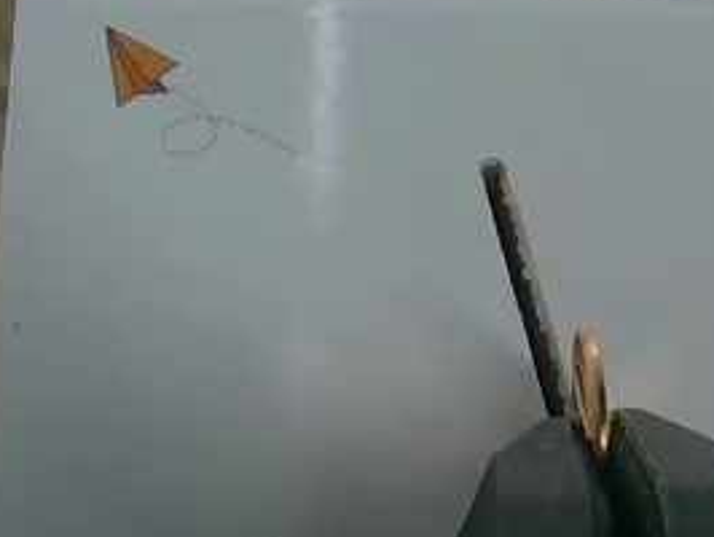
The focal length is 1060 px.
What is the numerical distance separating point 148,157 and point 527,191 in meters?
0.047

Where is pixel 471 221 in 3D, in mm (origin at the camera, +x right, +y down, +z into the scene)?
(14, -6, 132)

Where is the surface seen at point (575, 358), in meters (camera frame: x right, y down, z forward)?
(0.025, 0.010, 0.117)

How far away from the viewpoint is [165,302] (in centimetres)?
12.1

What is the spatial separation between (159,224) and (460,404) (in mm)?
42

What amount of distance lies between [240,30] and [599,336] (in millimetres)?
69

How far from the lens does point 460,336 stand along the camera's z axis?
0.393 ft

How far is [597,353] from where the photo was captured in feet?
0.383

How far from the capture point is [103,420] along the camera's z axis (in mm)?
110

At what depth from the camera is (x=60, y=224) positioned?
0.127m

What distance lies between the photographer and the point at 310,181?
136 millimetres

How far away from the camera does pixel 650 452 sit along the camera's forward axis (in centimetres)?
8.9

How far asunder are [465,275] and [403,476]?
0.030 m

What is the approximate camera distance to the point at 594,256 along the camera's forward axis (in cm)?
12.9

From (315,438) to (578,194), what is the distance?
0.050 meters

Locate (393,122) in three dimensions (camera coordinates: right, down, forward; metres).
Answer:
(0.005, -0.019, 0.145)

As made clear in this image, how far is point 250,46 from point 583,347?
0.217 feet

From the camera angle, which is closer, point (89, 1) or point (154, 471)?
point (154, 471)

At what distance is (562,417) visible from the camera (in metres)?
0.111
